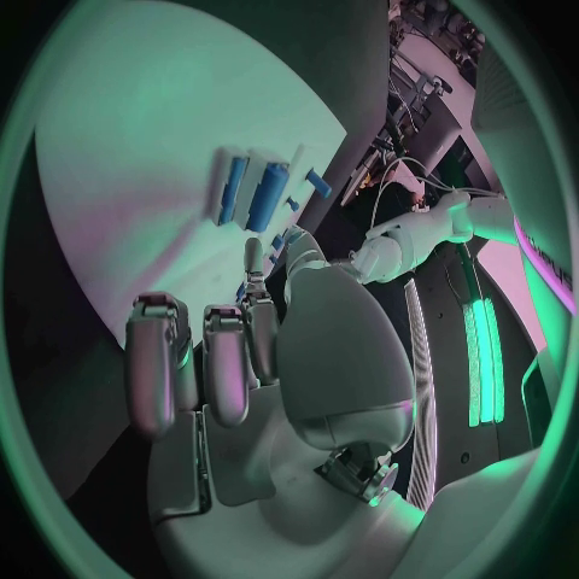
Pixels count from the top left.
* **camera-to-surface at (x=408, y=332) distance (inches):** 82
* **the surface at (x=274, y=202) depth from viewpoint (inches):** 6
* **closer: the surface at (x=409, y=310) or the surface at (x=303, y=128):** surface at (x=303, y=128)
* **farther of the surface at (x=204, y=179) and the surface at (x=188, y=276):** surface at (x=188, y=276)
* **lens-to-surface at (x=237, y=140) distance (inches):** 4
